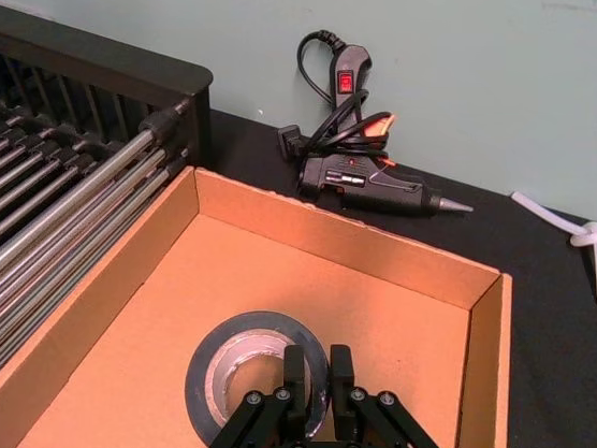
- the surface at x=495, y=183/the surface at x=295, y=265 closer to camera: The surface at x=295, y=265
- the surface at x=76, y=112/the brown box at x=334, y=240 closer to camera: The brown box at x=334, y=240
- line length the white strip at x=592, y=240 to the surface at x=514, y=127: 93mm
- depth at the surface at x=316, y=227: 260mm
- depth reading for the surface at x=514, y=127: 294mm
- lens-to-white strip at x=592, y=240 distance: 283mm
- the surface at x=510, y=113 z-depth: 288mm
